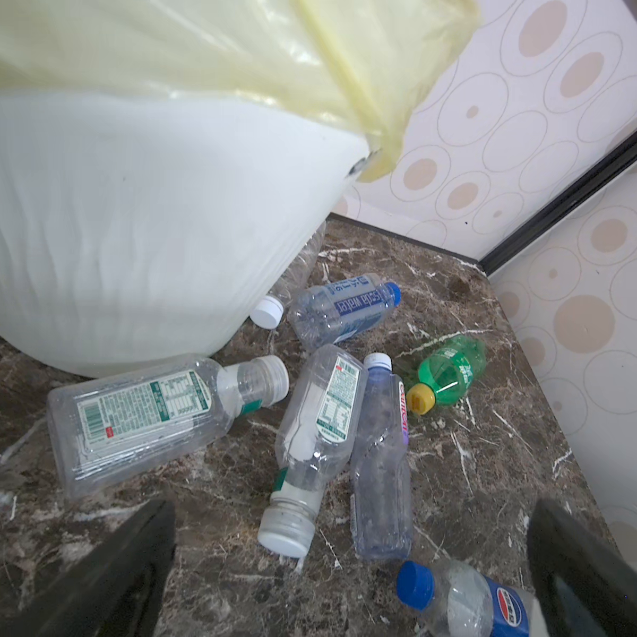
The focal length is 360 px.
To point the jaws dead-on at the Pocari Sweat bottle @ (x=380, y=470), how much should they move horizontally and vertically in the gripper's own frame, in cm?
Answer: 3.0 cm right, 16.6 cm down
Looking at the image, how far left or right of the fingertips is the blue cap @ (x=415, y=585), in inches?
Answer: 2.2 in right
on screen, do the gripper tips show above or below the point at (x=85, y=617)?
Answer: above
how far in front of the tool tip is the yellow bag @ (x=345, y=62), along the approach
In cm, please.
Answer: around 7.2 cm
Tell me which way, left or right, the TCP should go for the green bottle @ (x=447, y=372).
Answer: right
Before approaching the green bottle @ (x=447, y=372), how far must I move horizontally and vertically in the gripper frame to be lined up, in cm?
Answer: 12.4 cm right, 16.1 cm down
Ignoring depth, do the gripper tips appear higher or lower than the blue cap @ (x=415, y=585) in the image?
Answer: higher
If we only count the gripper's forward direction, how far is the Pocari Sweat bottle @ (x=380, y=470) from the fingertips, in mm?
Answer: around 164 mm
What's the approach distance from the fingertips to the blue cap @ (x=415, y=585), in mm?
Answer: around 108 mm
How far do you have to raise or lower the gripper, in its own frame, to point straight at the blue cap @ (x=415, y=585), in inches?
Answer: 9.0 in down
